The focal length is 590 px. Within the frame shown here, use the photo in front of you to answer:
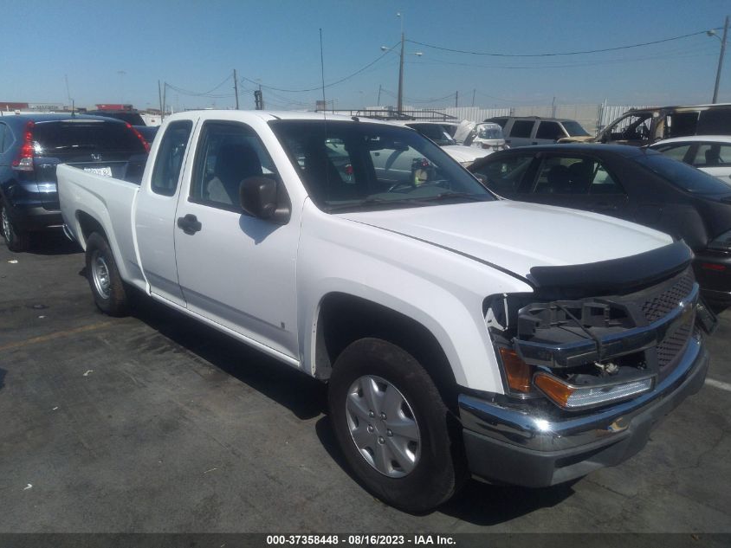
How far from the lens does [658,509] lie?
9.76 feet

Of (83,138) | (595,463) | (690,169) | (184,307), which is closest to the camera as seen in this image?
(595,463)

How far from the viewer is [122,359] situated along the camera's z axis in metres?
4.81

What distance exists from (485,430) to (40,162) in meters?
7.47

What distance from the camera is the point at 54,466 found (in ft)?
10.9

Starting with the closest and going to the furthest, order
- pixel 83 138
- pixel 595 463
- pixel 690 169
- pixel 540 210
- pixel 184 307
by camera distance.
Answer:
pixel 595 463, pixel 540 210, pixel 184 307, pixel 690 169, pixel 83 138

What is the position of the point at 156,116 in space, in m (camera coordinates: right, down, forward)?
(-13.83, -10.43, 38.83)

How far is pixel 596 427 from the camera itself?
238 cm

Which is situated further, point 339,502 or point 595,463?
point 339,502

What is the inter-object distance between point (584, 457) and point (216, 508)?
5.87ft

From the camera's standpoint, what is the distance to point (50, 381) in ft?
14.5

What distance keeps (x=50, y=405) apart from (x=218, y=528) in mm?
1928

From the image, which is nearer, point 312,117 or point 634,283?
point 634,283

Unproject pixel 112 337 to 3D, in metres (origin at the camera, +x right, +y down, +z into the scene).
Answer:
(-2.29, 0.57, 5.31)

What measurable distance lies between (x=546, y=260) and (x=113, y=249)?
4.06 metres

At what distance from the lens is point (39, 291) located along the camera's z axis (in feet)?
22.3

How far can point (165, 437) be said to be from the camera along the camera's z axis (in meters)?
3.62

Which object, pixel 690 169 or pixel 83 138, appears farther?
pixel 83 138

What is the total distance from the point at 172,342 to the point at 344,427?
8.62ft

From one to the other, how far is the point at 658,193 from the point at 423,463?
3845 millimetres

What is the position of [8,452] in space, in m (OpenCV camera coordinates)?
(-2.11, 1.05, 3.47)

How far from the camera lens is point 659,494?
3097 millimetres

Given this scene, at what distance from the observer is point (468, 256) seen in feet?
8.43
